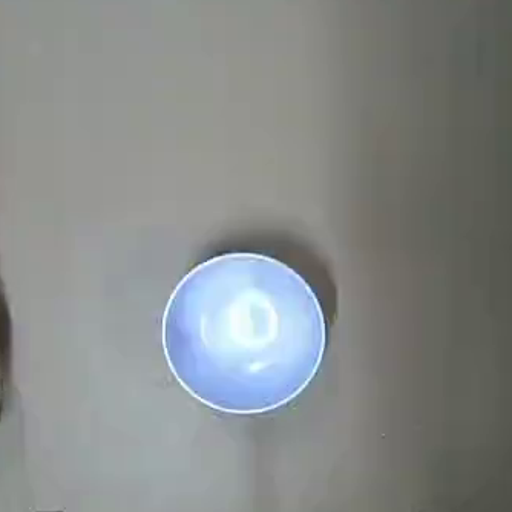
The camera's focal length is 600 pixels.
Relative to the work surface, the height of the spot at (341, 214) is 0 cm.
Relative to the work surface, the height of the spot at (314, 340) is 3 cm.
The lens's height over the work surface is 54 cm.
